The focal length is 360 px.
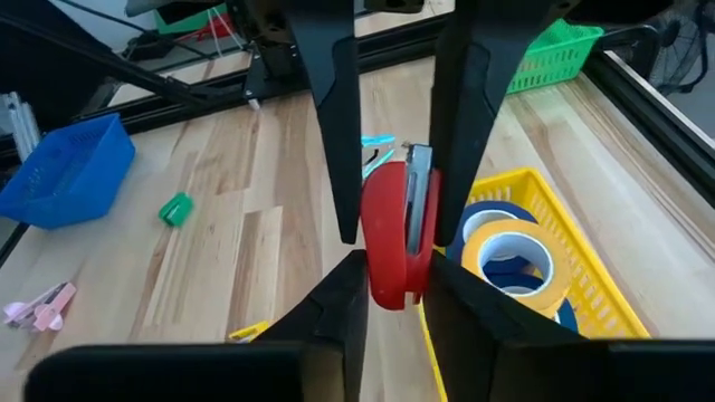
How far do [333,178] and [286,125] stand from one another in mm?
411

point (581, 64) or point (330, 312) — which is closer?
point (330, 312)

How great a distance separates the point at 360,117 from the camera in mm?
96

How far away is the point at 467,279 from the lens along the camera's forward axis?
0.083 metres

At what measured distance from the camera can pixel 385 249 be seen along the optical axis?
97mm

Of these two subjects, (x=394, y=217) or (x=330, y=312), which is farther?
(x=394, y=217)

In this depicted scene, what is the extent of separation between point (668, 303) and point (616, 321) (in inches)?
3.03

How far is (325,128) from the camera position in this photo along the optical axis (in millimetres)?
95

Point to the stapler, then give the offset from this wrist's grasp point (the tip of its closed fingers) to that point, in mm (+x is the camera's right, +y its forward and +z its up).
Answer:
(385, 284), offset (-4, -13, -3)

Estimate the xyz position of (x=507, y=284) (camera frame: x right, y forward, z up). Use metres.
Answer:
(0.090, 0.225, -0.051)

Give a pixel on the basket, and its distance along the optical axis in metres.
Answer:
(587,280), 0.226 metres

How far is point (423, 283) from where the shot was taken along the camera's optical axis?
3.85 inches

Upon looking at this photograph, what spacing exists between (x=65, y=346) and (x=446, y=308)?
41.0cm

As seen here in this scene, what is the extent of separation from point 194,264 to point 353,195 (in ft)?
1.059

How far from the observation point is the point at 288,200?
0.394 metres

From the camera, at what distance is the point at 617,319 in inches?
8.00

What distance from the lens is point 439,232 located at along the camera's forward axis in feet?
0.339

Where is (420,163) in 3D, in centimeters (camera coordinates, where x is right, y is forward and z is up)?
(1.6, 10.1, 1.1)

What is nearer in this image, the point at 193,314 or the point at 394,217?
the point at 394,217
